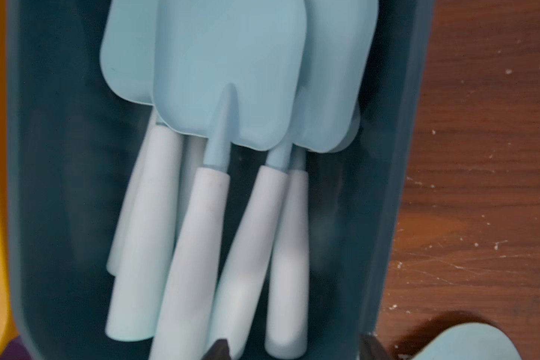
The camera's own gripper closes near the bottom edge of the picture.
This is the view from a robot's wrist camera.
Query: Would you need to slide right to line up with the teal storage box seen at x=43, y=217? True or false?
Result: false
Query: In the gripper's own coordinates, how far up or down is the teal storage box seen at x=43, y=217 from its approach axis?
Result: up 28 mm
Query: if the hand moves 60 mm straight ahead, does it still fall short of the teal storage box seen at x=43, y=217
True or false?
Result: false
